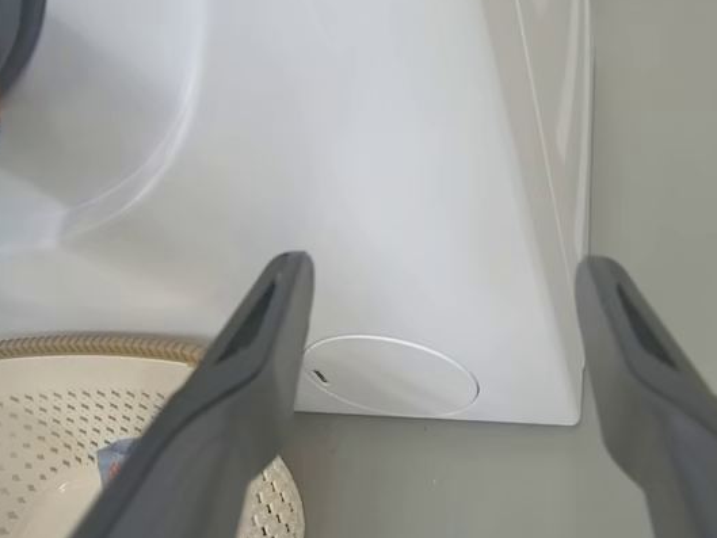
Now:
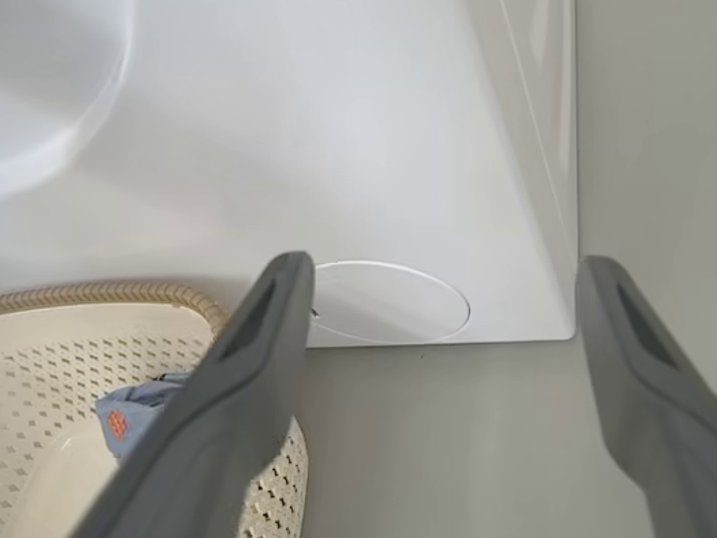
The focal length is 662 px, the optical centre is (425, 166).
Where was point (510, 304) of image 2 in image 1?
[518, 385]
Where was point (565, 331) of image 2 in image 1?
[573, 415]
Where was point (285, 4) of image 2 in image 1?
[339, 98]
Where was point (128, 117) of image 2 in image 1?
[172, 184]
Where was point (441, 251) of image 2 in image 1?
[458, 331]
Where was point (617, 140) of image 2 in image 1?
[629, 225]
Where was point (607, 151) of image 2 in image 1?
[620, 235]
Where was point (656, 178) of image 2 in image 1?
[667, 267]
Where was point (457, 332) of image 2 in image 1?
[464, 410]
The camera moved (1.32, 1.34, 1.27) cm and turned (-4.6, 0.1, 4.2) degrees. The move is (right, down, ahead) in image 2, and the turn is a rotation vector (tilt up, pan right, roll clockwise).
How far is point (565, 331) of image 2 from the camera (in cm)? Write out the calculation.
Match in image 1: (573, 415)
Lens distortion: small
With the camera's turn undone = (573, 415) rotated by (4.6, -0.1, -4.2) degrees = (583, 345)
Parallax in x = 583 − 565 = 18 px
Pixels from centre = 583 − 425 = 158 px
Depth = (focal length × move right − pixels from centre × move ahead) / parallax = (662 × 1.32 − 158 × 1.27) / 18 = (873.84 − 200.66) / 18 = 673.18 / 18 = 37.4 cm
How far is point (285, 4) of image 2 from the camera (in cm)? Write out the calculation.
Match in image 1: (339, 98)
Lens distortion: small
With the camera's turn undone = (339, 98) rotated by (4.6, -0.1, -4.2) degrees = (330, 50)
Parallax in y = 50 − 4 = 46 px
Pixels from centre = 50 − 166 = -116 px
Depth = (focal length × move down − pixels from centre × move ahead) / parallax = (662 × 1.34 − (-116) × 1.27) / 46 = (887.08 − (-147.32)) / 46 = 1034.4 / 46 = 22.5 cm
